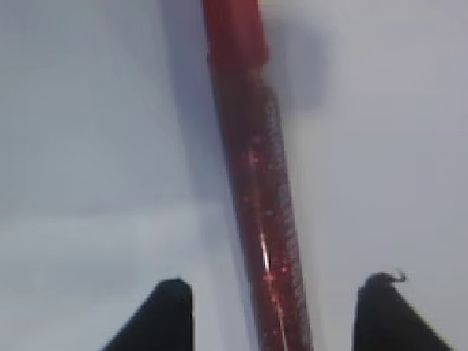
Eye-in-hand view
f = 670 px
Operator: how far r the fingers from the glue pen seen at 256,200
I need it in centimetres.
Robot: 4.2cm
